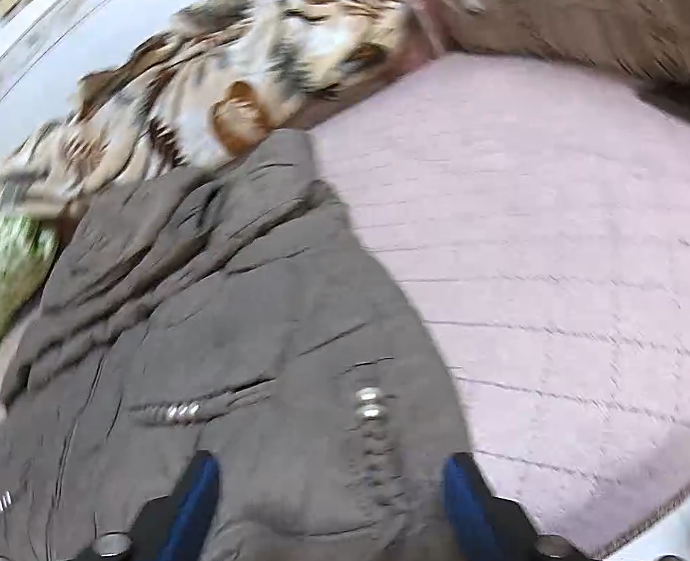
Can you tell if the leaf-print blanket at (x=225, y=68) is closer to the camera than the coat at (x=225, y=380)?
nope

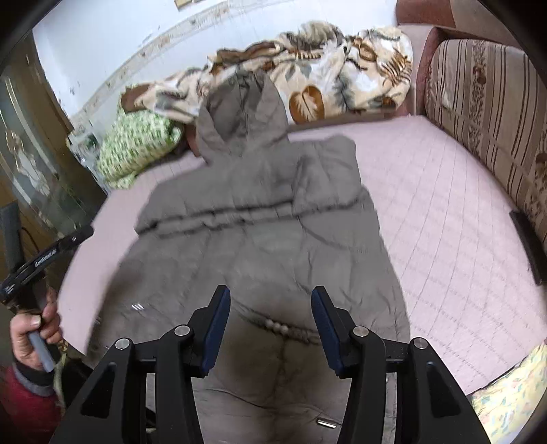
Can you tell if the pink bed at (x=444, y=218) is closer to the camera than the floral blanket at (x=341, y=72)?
yep

